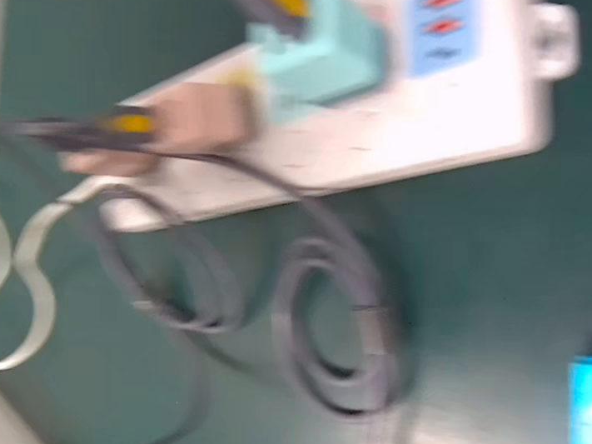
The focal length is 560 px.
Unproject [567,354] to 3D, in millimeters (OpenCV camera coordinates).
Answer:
(116, 53, 232)

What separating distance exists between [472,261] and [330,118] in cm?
9.5

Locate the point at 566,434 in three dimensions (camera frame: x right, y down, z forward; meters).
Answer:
(0.116, 0.085, 0.229)

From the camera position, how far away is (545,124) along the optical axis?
24.7cm

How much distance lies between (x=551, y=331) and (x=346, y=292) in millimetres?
108

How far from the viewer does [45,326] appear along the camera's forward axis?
0.546 metres

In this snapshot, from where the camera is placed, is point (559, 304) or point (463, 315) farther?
point (463, 315)

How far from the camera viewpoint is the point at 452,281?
268 mm

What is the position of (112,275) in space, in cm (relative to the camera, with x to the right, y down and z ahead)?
(-15.1, 4.3, 46.7)

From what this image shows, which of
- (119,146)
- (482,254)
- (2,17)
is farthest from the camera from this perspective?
(2,17)

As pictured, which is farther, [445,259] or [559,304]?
[445,259]

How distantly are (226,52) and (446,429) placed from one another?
0.259m

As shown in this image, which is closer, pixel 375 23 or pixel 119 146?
pixel 375 23

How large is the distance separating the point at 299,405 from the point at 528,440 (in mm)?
134

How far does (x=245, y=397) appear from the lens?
0.358 m

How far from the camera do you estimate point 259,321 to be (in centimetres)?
35.3

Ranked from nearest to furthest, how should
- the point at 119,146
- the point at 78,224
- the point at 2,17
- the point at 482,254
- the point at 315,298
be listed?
the point at 482,254 < the point at 119,146 < the point at 315,298 < the point at 78,224 < the point at 2,17

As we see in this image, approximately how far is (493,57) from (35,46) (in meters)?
0.480

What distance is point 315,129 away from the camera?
0.959 feet

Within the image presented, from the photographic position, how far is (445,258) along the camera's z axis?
0.272m

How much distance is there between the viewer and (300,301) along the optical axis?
332mm

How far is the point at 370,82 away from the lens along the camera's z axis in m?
0.252

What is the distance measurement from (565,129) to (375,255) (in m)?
0.105
